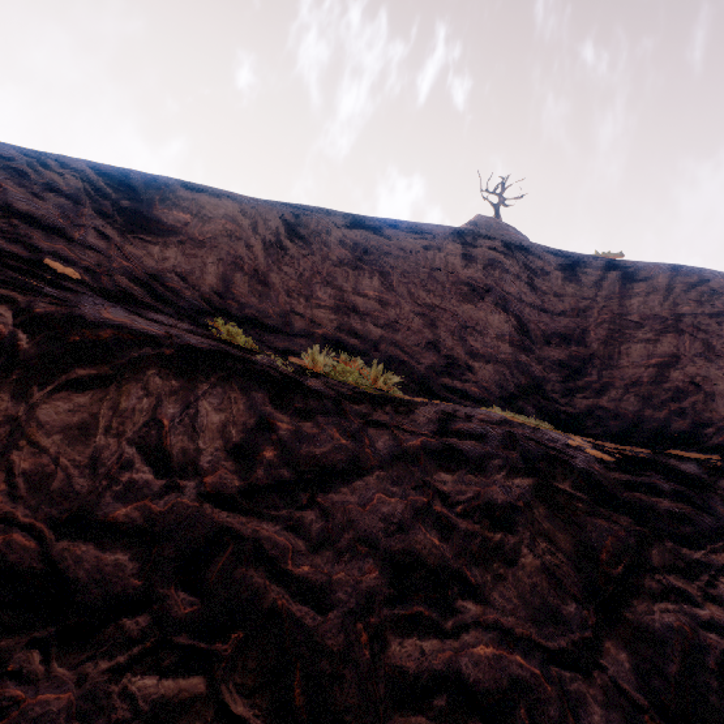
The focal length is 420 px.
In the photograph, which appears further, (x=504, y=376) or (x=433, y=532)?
(x=504, y=376)

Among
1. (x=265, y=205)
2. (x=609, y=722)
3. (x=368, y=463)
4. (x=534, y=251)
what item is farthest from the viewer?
(x=534, y=251)

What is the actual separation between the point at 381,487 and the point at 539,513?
1.56m

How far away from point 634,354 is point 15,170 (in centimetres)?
1142

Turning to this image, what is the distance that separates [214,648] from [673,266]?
43.1 ft

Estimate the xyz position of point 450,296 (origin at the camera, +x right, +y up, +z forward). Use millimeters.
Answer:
(2052, 1478, 9538)

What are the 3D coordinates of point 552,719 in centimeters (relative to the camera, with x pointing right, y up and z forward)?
(115, -216, 236)

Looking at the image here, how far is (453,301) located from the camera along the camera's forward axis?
9443 mm

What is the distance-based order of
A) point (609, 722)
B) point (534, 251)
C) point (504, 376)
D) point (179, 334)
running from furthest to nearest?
point (534, 251), point (504, 376), point (179, 334), point (609, 722)

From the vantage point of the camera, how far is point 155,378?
354 cm

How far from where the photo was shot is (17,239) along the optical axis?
4.79 metres

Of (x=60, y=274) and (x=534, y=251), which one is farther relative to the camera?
(x=534, y=251)

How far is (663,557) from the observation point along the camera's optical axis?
3.67m

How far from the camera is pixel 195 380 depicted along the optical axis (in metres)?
3.77

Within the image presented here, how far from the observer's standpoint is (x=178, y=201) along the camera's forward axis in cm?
748

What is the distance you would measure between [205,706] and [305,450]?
6.34 ft

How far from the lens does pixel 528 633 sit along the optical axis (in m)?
2.82

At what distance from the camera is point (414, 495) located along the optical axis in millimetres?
3701

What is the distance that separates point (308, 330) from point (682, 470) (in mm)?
5952

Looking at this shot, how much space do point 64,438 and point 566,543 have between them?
4086 millimetres

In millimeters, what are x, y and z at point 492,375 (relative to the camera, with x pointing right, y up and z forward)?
(2631, -272, 8234)

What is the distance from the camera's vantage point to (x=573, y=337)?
987cm

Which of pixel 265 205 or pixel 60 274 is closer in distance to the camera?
pixel 60 274
